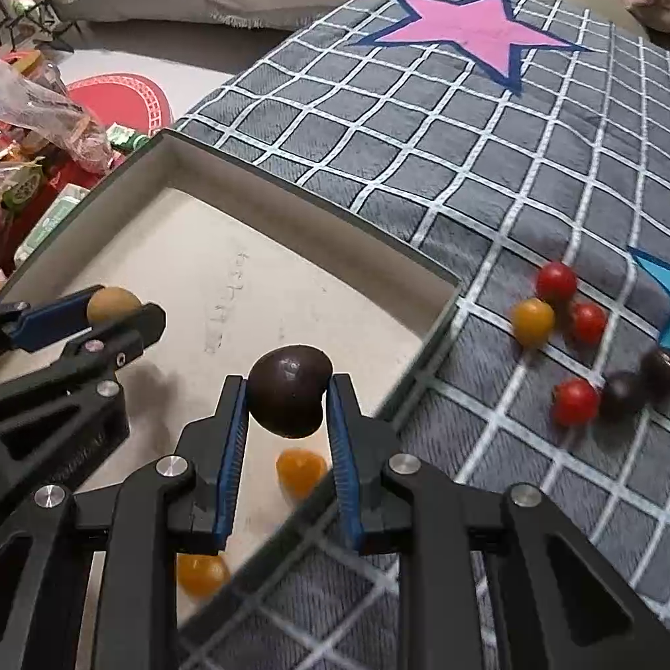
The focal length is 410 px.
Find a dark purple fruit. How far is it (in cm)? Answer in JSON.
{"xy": [289, 392], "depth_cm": 11.1}
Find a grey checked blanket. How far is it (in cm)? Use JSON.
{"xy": [428, 152], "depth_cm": 23.7}
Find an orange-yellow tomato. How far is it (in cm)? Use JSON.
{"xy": [299, 470], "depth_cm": 15.2}
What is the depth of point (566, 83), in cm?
24.8
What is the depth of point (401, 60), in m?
0.289
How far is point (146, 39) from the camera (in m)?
1.664
